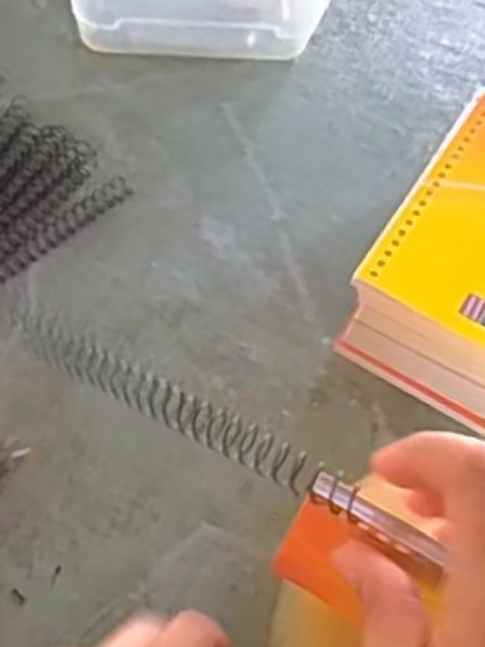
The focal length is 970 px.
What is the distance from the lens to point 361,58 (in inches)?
22.57

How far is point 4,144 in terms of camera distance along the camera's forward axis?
0.50 metres

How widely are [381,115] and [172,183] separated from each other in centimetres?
13.0

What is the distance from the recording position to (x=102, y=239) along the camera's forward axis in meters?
0.48

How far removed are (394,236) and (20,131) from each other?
0.21 m

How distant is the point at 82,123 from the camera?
51.9 cm

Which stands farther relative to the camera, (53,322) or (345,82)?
(345,82)

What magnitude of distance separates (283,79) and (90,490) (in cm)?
26.9

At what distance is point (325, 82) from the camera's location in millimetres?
559

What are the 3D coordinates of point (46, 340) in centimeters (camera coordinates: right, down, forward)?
(-9.1, 0.8, 44.5)

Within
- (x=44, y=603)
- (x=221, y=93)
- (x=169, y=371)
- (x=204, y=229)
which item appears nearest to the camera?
(x=44, y=603)

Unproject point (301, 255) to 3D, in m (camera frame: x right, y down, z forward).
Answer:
(0.029, -0.034, 0.493)

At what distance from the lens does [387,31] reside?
59.0cm

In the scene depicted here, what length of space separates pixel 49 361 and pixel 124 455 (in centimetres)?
5.6

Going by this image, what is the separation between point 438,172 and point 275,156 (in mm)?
116

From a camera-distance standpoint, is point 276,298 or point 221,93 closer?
point 276,298

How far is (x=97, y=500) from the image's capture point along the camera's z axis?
412 mm

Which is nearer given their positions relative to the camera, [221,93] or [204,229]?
[204,229]

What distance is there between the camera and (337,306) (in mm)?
478

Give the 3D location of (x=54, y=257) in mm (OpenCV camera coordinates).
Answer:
(-92, -32, 470)

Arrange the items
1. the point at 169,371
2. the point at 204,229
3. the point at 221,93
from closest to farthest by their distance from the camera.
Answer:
the point at 169,371
the point at 204,229
the point at 221,93

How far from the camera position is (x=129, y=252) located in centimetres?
47.9

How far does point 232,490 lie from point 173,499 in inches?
1.00
